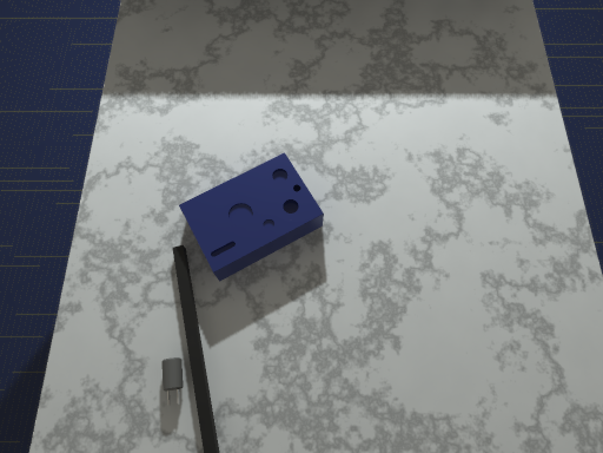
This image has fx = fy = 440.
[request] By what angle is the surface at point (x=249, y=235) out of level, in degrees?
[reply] 0
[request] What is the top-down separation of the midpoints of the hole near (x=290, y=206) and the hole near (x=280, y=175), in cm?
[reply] 5.4
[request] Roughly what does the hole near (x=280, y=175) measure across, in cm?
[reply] 2.3
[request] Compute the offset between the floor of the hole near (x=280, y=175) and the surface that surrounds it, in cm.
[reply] 0.7
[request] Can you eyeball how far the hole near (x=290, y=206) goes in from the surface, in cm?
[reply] 1.2
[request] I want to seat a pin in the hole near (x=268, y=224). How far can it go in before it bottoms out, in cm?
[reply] 0.3
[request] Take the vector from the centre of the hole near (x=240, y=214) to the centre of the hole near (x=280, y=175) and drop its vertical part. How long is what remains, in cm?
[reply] 8.5
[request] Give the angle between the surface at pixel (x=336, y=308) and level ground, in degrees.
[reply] 0
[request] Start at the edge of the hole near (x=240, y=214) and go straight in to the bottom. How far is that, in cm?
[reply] 0.3
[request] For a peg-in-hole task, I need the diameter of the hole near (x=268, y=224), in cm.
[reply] 1.6
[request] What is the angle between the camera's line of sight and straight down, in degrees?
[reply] 21
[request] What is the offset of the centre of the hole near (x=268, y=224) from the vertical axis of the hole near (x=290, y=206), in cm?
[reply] 4.2
